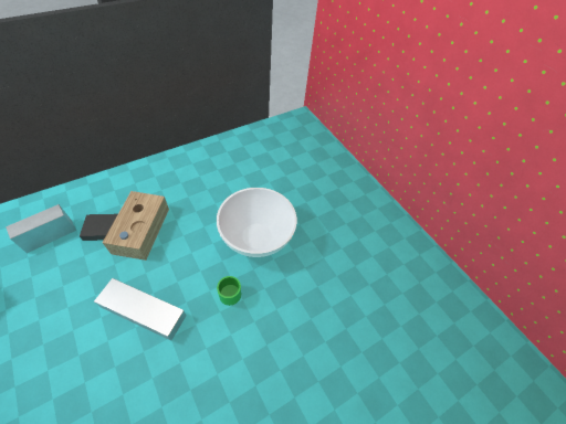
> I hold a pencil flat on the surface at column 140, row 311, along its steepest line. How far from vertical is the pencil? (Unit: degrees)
90 deg
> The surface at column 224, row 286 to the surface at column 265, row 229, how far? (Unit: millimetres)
174 millimetres
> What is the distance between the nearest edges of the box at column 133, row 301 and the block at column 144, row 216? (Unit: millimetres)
65 millimetres
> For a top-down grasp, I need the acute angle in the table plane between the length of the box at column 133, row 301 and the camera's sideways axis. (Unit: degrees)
22 deg
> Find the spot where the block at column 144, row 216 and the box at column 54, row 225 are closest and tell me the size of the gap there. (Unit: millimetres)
104 millimetres
